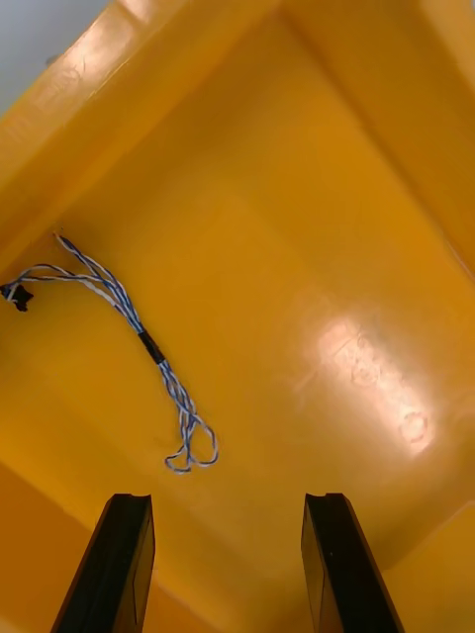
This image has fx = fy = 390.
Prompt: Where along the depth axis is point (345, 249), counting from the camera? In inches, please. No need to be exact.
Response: 8

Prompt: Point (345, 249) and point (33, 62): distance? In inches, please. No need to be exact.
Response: 7

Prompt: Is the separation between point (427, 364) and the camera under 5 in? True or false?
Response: False

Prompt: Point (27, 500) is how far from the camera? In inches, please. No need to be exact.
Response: 8

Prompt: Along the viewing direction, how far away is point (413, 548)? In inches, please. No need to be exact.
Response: 10

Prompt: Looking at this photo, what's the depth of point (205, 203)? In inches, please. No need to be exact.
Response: 8

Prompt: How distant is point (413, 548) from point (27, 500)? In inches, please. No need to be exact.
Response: 9

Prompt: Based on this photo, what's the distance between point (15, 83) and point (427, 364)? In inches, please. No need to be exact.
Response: 10

